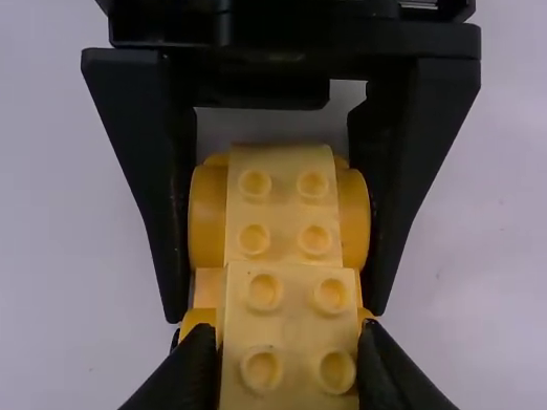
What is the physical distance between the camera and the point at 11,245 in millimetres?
148

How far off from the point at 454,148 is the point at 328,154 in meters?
0.082

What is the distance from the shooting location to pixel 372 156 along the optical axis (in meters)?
0.129

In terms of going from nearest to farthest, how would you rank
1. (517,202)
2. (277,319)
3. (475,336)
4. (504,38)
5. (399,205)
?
(277,319), (399,205), (475,336), (517,202), (504,38)

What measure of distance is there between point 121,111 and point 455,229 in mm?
127

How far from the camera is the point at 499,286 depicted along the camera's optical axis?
15.0cm

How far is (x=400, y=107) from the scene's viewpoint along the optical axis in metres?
0.110

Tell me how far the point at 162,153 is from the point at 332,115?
0.312 feet

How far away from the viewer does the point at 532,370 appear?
0.138 m

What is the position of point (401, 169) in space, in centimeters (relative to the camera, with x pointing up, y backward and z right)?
(1.0, -11.3, 3.5)

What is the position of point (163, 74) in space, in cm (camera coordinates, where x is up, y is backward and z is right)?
(3.2, -10.0, -2.7)

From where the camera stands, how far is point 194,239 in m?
0.118

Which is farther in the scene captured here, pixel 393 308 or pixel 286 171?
pixel 393 308

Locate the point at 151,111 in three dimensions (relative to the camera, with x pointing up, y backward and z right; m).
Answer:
(0.023, -0.101, -0.030)

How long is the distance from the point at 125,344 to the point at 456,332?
0.369ft

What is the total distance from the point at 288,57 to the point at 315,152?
0.029m

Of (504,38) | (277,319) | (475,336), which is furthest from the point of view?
(504,38)

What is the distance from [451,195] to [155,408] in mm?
142

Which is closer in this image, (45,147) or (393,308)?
(393,308)

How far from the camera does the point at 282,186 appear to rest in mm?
116

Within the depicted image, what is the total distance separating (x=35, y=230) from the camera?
0.495ft

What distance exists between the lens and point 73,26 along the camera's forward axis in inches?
7.62

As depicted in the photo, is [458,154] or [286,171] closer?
[286,171]
